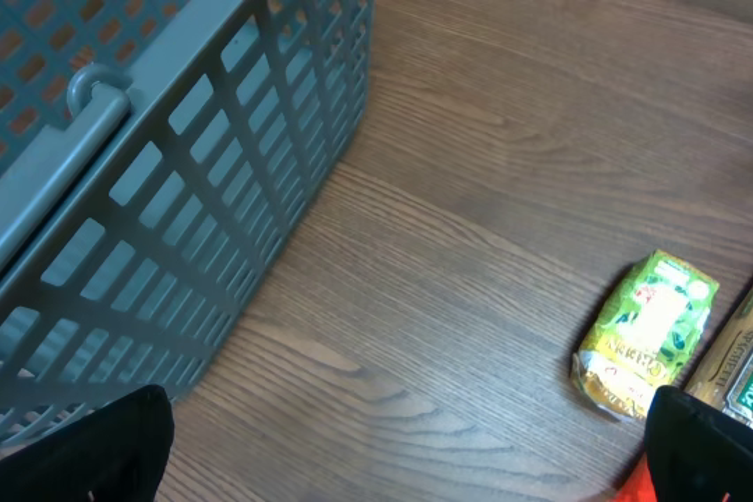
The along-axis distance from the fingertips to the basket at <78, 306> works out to eight centimetres.
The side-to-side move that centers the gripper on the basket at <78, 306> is thirteen centimetres left.
